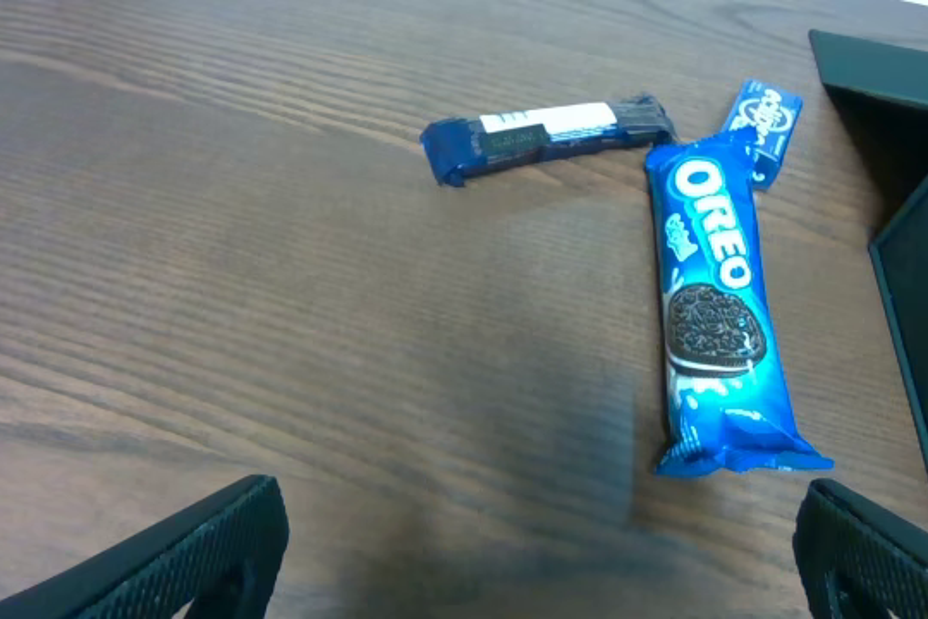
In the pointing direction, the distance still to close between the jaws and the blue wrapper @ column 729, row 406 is 9 centimetres.
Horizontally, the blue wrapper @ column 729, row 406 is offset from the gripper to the right.
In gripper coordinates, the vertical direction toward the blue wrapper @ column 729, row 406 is down.
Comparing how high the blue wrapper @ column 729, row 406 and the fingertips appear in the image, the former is higher.
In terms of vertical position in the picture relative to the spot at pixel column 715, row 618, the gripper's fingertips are further up.
